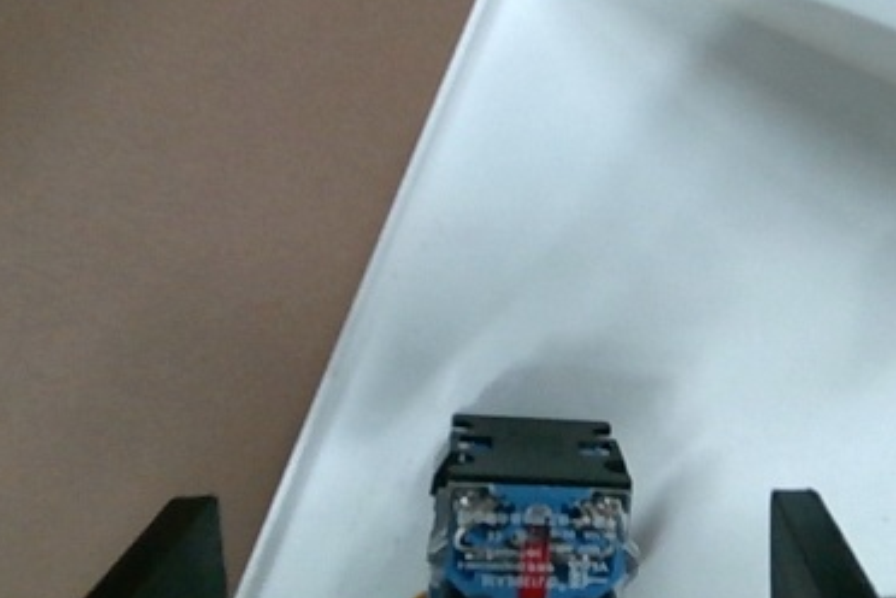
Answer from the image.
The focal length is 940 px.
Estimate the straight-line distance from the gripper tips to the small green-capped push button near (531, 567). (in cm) 1.1
